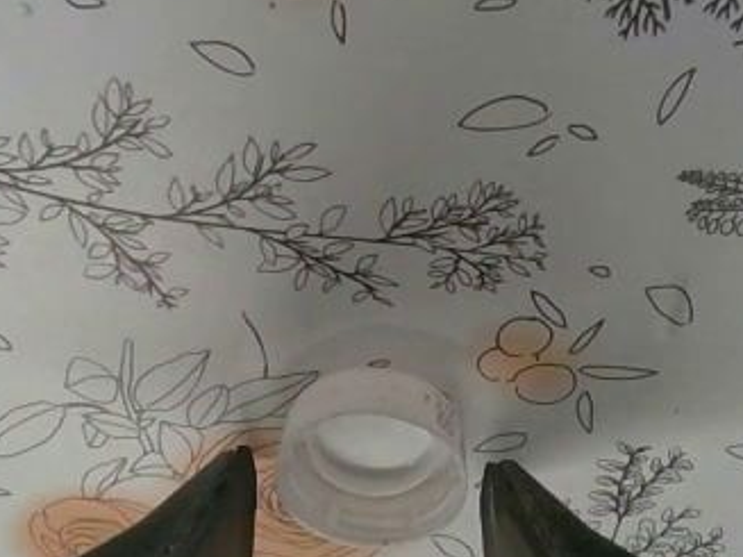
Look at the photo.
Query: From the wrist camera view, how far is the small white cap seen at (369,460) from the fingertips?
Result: About 0.1 inches straight-line.
